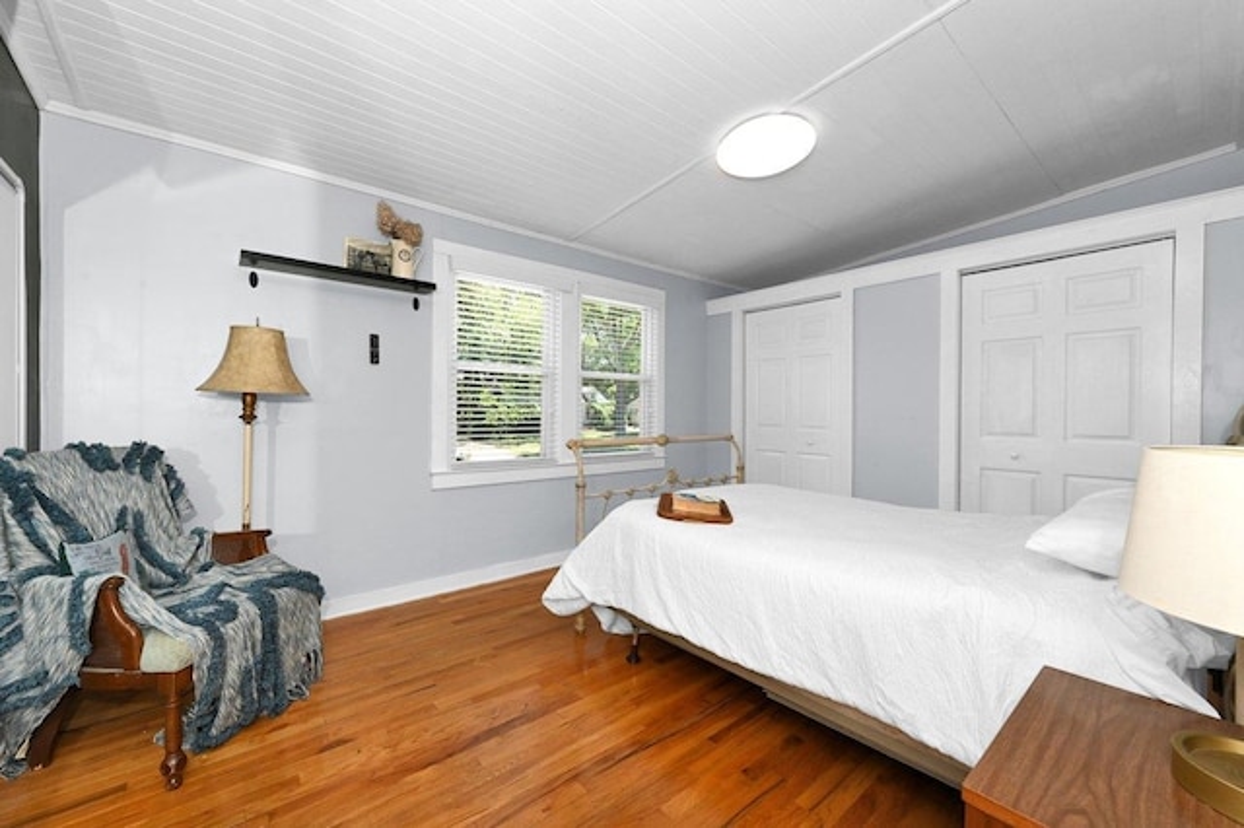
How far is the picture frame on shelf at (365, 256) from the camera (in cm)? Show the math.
Edges: (344, 252), (392, 260)
Actual span ~ 27.5 cm
Apparent span = sqrt((392 - 344)**2 + (260 - 252)**2) = 49 px
Focal length ~ 520 px
Depth = focal length * actual span / apparent span = 520 * 27.5 / 49 = 291.8 cm
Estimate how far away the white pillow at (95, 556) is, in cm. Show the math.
Edges: (64, 559), (134, 552)
Actual span ~ 23.9 cm
Apparent span = sqrt((134 - 64)**2 + (559 - 552)**2) = 70 px
Depth = focal length * actual span / apparent span = 520 * 23.9 / 70 = 177.5 cm
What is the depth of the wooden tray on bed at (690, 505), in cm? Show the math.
Edges: (656, 505), (731, 511)
Actual span ~ 31.8 cm
Apparent span = sqrt((731 - 656)**2 + (511 - 505)**2) = 75 px
Depth = focal length * actual span / apparent span = 520 * 31.8 / 75 = 220.5 cm
